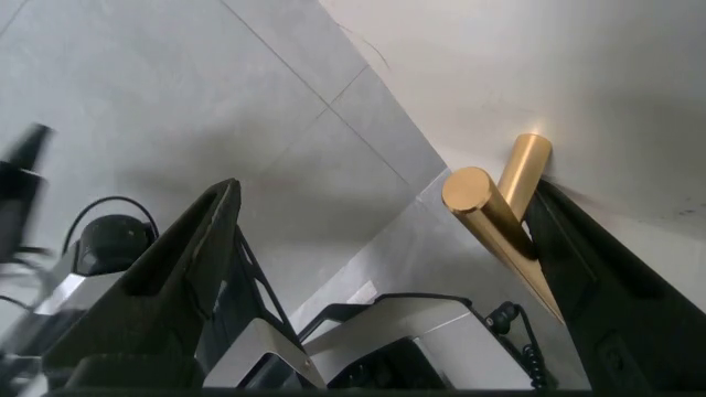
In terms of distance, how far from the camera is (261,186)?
788 mm

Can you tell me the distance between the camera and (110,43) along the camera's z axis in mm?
540

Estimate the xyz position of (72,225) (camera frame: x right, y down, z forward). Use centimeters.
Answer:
(-52.8, 5.2, 67.8)

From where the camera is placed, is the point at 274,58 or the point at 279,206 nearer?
the point at 274,58

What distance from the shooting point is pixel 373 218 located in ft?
3.251

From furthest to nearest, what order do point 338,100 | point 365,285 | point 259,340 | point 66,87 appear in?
point 365,285
point 338,100
point 66,87
point 259,340

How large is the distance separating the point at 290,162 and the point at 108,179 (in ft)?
1.109

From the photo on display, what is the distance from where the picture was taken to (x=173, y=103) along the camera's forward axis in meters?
0.615

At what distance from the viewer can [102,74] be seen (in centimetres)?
55.7

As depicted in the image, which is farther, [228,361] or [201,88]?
[201,88]

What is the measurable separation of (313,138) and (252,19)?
252 mm

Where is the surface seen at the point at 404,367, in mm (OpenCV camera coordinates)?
(80, 255, 538)

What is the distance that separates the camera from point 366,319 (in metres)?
0.613

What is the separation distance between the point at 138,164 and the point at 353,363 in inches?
20.38

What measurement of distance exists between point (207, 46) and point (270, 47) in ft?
0.342

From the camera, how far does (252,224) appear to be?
84.9 cm

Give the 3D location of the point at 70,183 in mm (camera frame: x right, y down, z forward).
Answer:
(-497, -25, 633)

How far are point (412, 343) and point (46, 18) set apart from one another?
70.7 cm

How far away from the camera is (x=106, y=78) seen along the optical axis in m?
0.563

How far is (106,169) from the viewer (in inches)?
25.45

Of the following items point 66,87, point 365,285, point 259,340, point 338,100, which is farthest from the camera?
point 365,285

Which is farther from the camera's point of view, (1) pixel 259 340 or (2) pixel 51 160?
(2) pixel 51 160

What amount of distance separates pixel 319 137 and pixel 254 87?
0.552ft
